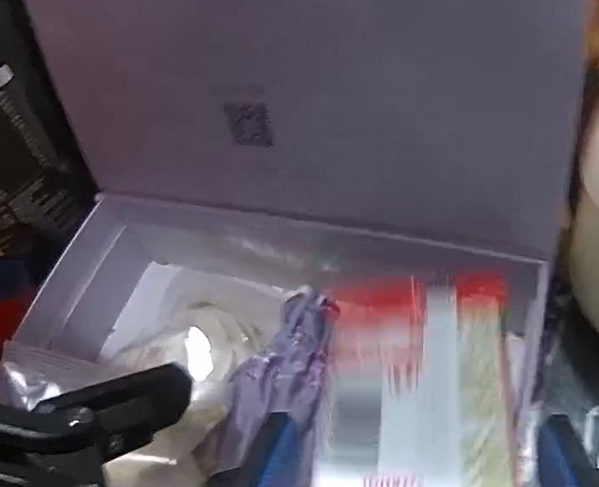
Input: Is the spot at column 502, row 246 or is the spot at column 16, row 398 the farther one from the camera?
[A] the spot at column 502, row 246
[B] the spot at column 16, row 398
Output: B
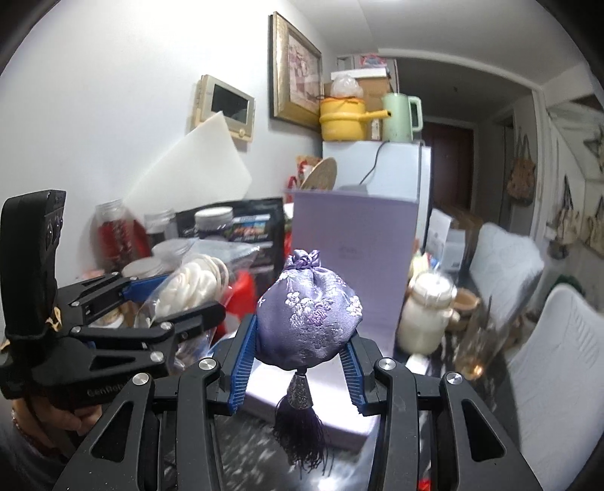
Input: Is the spot at column 384, row 320 or is the spot at column 187, row 208 the farther one from the camera?
[A] the spot at column 384, row 320
[B] the spot at column 187, row 208
Output: B
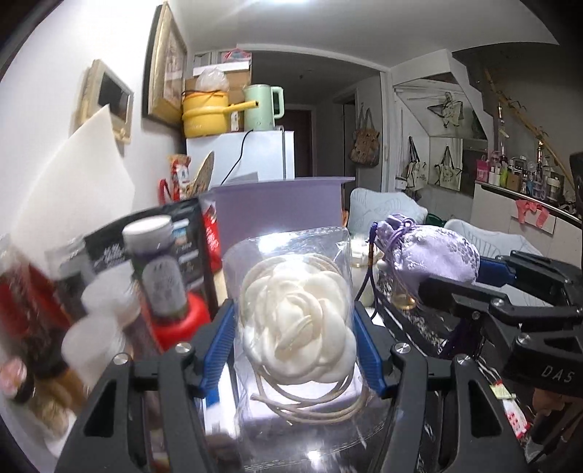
Input: Is the spot at column 335, row 71 or is the spot at column 454, row 303 the farther one from the camera?
[A] the spot at column 454, row 303
[B] the spot at column 335, row 71
Output: B
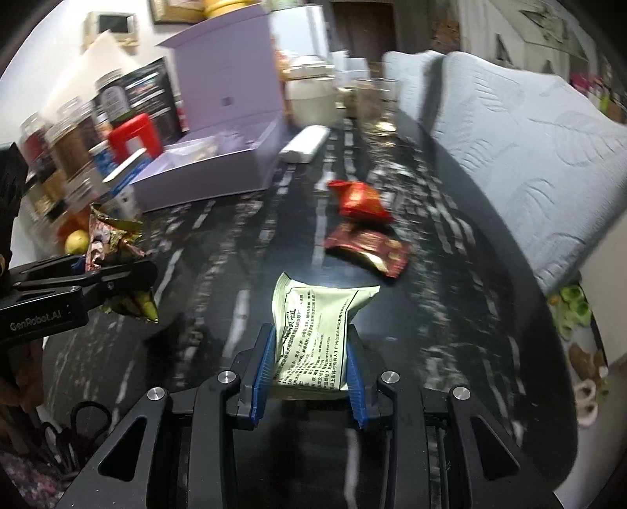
Input: Is the spot at column 323, row 60 or is the spot at column 371, row 279 the farther one from the camera?
[A] the spot at column 371, row 279
[B] the spot at column 323, row 60
Output: B
